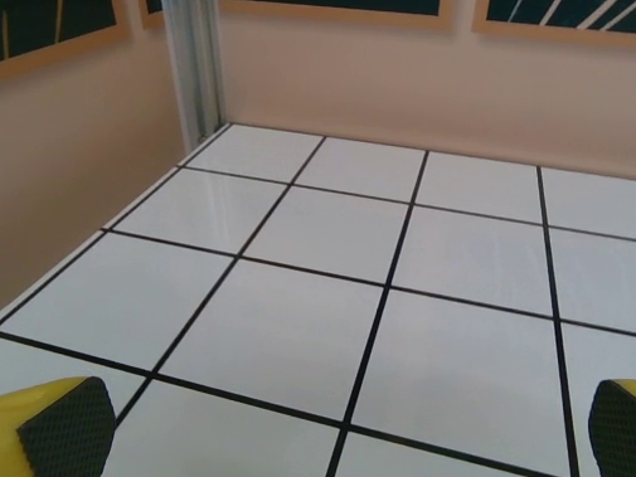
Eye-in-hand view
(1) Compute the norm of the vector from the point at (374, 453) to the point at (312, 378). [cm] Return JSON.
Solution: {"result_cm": 5.0}
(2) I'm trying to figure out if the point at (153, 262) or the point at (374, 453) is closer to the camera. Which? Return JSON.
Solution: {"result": "point at (374, 453)"}
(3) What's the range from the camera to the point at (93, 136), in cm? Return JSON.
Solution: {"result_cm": 39.3}
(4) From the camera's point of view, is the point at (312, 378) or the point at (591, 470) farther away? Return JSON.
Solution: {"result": "point at (312, 378)"}
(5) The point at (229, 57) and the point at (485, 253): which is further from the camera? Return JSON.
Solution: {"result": "point at (229, 57)"}
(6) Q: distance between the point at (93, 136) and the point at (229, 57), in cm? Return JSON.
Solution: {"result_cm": 18.3}
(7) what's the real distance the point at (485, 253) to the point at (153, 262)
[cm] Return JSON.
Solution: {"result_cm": 22.1}
